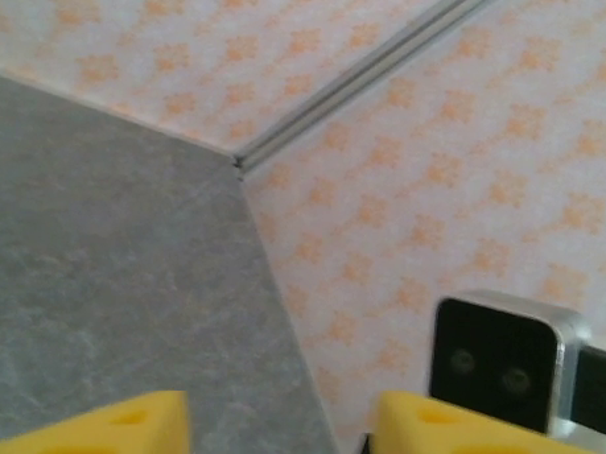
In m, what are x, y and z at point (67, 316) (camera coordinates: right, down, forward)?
(-0.216, 0.082, 0.465)

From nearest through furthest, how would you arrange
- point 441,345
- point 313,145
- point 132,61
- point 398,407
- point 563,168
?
point 398,407 < point 441,345 < point 132,61 < point 563,168 < point 313,145

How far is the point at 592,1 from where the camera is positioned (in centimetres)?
69.0

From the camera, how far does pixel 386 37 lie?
79.6cm

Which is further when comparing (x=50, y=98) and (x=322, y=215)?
(x=322, y=215)

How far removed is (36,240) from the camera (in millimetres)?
475

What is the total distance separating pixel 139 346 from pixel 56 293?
0.100 meters

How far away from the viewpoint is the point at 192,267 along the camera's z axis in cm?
64.7

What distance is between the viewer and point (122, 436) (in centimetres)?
7.2

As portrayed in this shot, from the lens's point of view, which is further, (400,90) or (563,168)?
(400,90)

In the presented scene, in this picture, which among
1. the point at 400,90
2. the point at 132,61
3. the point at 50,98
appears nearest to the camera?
the point at 50,98

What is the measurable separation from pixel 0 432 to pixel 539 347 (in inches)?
14.99

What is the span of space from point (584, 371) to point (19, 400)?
1.301ft

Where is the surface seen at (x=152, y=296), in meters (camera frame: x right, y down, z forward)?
(-0.166, 0.076, 0.565)

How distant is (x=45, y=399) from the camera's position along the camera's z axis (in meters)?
0.410

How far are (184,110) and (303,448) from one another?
498 mm

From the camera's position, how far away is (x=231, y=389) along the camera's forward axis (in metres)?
0.597

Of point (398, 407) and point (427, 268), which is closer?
point (398, 407)

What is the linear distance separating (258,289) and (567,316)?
0.601 meters

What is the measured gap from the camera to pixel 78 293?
48.7 centimetres

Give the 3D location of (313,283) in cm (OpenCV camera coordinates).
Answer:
(1.6, 9.2, 85.7)

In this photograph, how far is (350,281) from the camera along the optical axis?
0.822 meters

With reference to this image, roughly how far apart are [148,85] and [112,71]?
58 mm
